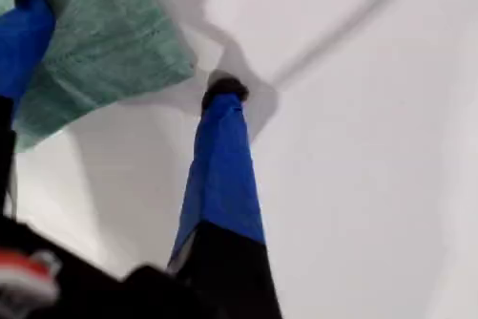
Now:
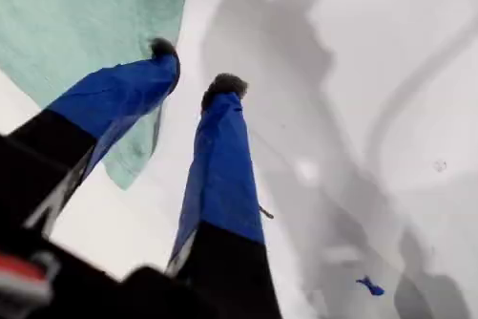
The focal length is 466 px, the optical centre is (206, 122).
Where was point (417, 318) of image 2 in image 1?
out of view
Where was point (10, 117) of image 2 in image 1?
out of view
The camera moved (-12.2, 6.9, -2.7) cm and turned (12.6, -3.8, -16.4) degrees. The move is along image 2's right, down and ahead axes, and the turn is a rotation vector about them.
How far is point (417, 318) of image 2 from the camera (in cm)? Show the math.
Same point in image 1: out of view, so can't triangulate
Depth by eye ≈ 22.8 cm
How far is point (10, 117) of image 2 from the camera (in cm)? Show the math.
Same point in image 1: out of view, so can't triangulate
Depth by eye ≈ 36.9 cm
